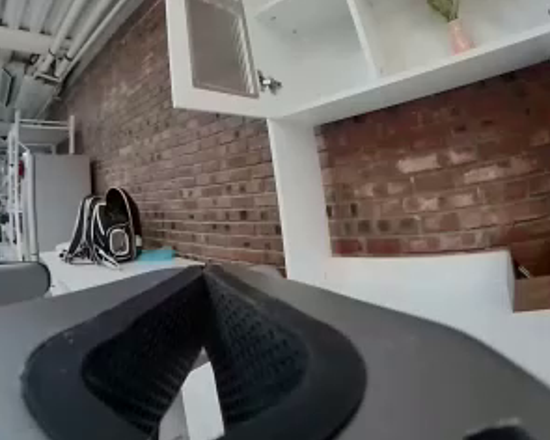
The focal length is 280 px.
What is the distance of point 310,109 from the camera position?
26.20 inches

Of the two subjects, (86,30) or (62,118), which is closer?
(86,30)

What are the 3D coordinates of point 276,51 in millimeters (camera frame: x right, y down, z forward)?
(25, -497, 752)

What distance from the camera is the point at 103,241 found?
1.291 metres

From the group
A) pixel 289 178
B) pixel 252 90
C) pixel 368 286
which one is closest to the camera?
pixel 252 90

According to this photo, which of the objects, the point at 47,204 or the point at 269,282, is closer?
the point at 269,282

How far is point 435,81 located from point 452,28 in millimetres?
168

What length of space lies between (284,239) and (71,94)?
3.294 m

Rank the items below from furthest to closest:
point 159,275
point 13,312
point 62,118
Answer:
point 62,118
point 159,275
point 13,312

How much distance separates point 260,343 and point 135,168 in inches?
76.31

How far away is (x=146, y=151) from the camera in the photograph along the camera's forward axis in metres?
1.638

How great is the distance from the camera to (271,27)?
736 millimetres

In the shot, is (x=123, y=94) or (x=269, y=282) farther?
(x=123, y=94)

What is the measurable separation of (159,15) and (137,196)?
125.8 centimetres

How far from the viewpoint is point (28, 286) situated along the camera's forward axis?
5.63 inches

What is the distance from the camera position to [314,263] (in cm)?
87.3

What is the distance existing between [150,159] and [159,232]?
46.1 centimetres

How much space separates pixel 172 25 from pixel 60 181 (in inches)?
84.64

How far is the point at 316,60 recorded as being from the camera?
2.748 feet

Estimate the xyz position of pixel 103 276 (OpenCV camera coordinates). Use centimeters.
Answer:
(-76.6, 30.7, 119.3)

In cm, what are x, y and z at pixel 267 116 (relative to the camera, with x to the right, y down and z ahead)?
(-1.3, -26.1, 69.4)

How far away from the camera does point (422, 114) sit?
78.1 cm

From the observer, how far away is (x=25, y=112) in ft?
10.054
